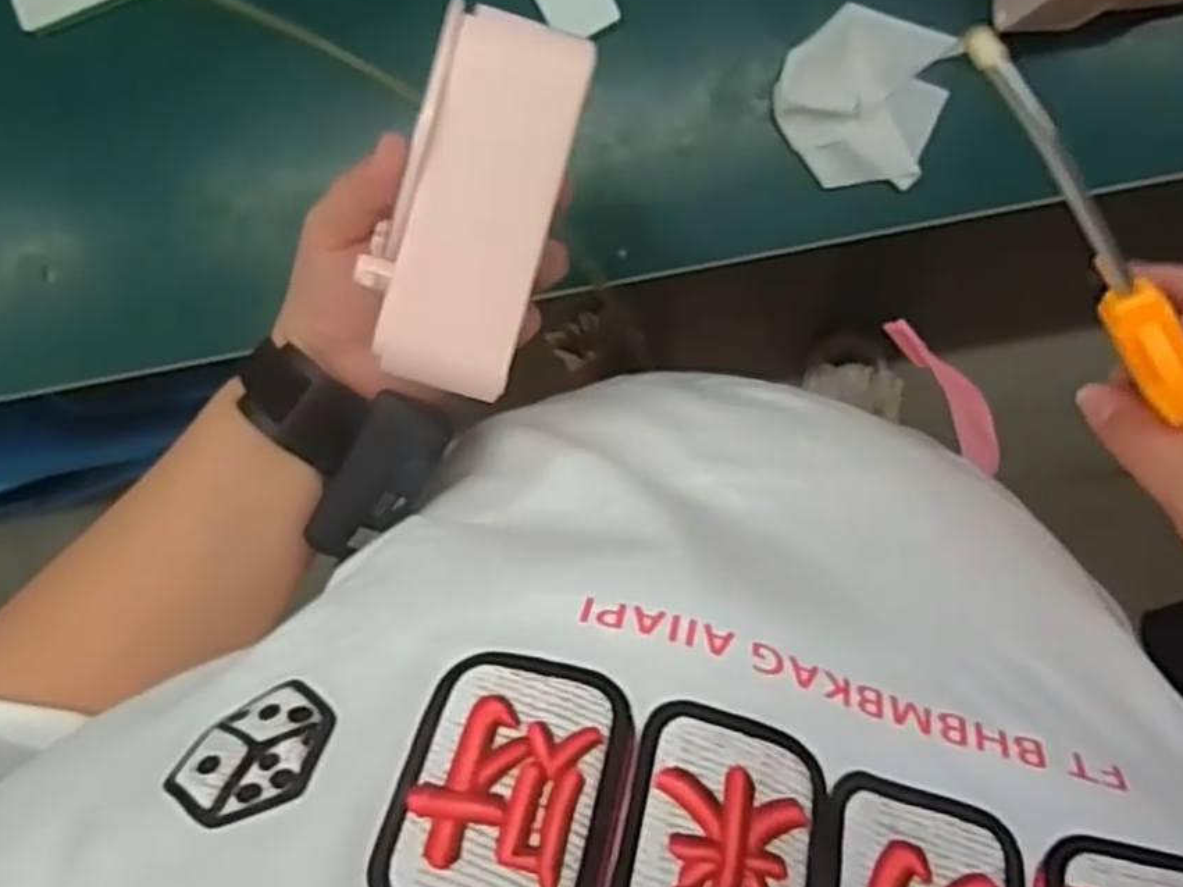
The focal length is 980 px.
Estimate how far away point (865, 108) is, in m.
0.571
